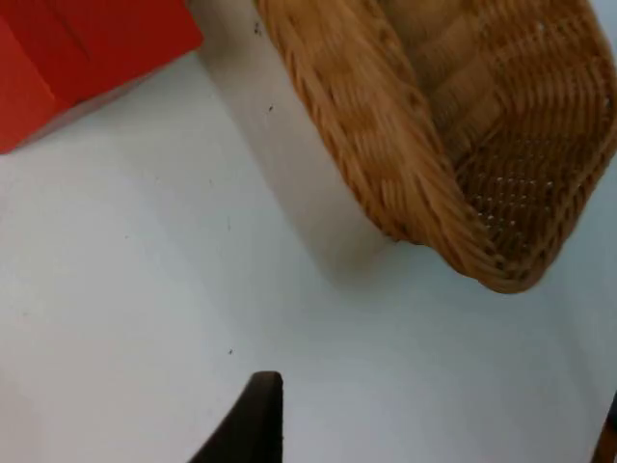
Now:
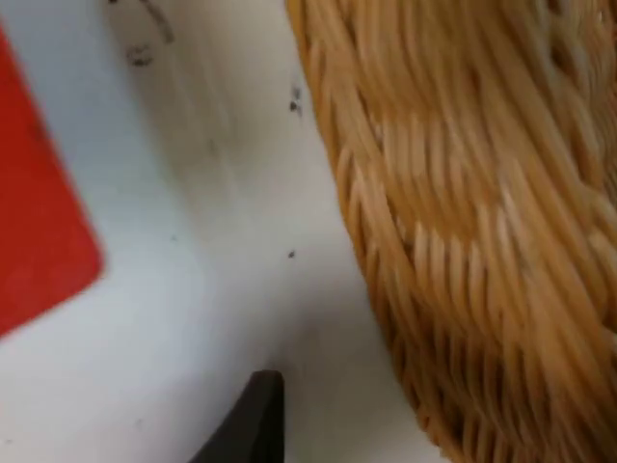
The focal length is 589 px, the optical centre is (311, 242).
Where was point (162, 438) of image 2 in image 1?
[220, 203]
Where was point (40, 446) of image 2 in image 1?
[163, 196]
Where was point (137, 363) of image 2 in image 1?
[201, 162]
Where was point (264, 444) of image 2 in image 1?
on the gripper
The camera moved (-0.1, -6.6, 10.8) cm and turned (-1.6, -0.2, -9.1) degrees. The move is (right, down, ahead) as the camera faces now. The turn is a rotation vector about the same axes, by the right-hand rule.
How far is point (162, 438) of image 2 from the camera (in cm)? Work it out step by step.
In image 1: (220, 203)
Lens distortion: small
Corrected for the turn = (220, 203) rotated by (1.6, 0.2, 9.1) degrees = (230, 173)
Shift in y = 173 - 438 = -265 px
Pixels from centre = 173 - 242 = -69 px
Depth = (focal length * move down - pixels from centre * move ahead) / shift = (589 * (-6.6) - (-69) * 10.8) / (-265) = (-3887.4 - (-745.2)) / (-265) = -3142.2 / (-265) = 11.9 cm
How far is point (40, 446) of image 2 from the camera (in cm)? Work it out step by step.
In image 1: (163, 196)
Lens distortion: small
Corrected for the turn = (163, 196) rotated by (1.6, 0.2, 9.1) degrees = (175, 157)
Shift in y = 157 - 446 = -289 px
Pixels from centre = 157 - 242 = -85 px
Depth = (focal length * move down - pixels from centre * move ahead) / shift = (589 * (-6.6) - (-85) * 10.8) / (-289) = (-3887.4 - (-918)) / (-289) = -2969.4 / (-289) = 10.3 cm
